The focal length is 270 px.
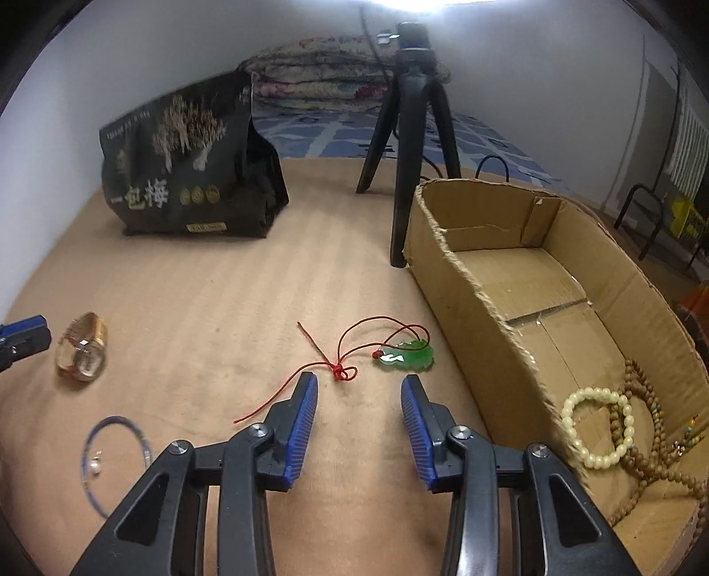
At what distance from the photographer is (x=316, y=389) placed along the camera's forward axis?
12.1 centimetres

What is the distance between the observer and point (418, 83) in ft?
0.49

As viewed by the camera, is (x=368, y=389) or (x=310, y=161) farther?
(x=310, y=161)

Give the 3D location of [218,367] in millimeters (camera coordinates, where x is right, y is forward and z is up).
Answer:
(-81, 142, -35)

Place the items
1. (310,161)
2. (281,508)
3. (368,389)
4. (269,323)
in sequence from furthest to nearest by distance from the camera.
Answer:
1. (310,161)
2. (269,323)
3. (368,389)
4. (281,508)

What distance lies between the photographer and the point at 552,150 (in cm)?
108.1

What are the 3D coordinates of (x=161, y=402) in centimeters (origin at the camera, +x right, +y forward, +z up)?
(-11.6, 12.3, -5.6)

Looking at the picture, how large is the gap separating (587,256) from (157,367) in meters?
0.35

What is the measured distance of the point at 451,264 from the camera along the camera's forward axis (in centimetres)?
11.4

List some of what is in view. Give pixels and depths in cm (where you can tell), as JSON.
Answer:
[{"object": "cream bead bracelet", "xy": [596, 426]}, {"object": "red cord", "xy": [340, 368]}, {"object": "thin dark bangle", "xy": [114, 461]}, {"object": "cardboard box", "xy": [496, 306]}, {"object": "green pendant", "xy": [405, 355], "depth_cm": 15.2}]

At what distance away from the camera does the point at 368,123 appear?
2.068 ft

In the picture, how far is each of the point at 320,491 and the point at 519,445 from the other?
89 millimetres

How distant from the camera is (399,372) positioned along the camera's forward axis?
14.5 centimetres

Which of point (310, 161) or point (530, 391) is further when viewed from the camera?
point (310, 161)

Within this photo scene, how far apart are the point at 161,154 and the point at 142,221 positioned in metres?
0.09

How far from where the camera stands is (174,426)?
0.377ft

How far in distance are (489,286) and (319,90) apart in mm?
925

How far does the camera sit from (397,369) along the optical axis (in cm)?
14.6
